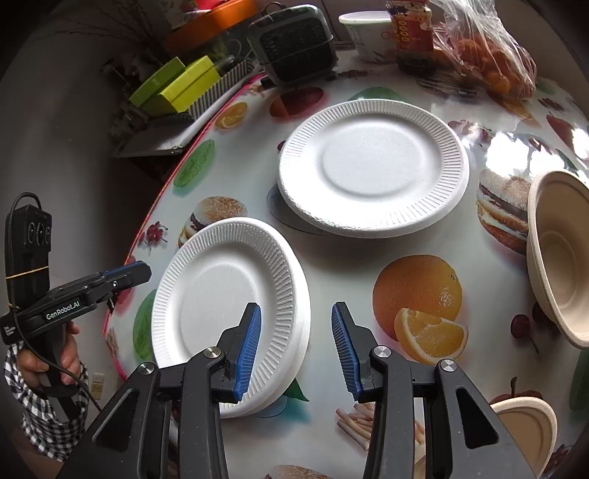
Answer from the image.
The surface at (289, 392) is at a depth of 14 centimetres.
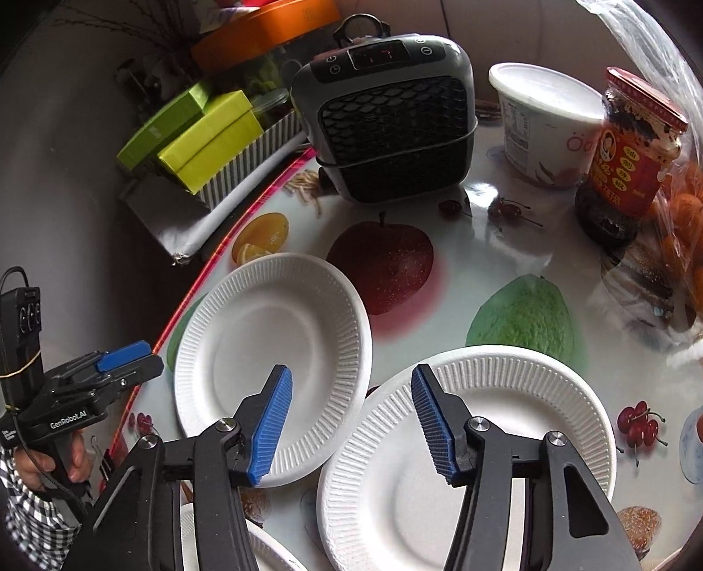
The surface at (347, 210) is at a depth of 24 centimetres.
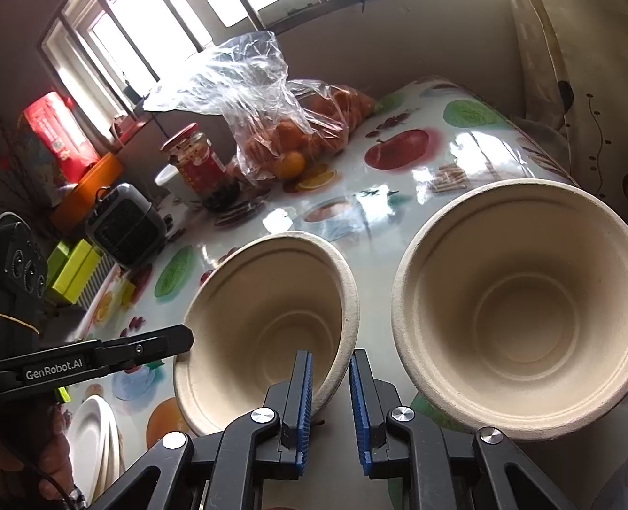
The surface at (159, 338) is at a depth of 15 centimetres.
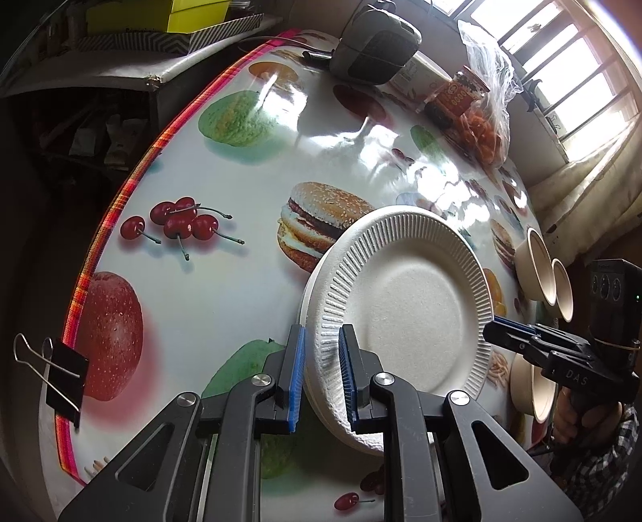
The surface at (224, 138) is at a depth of 17 centimetres.
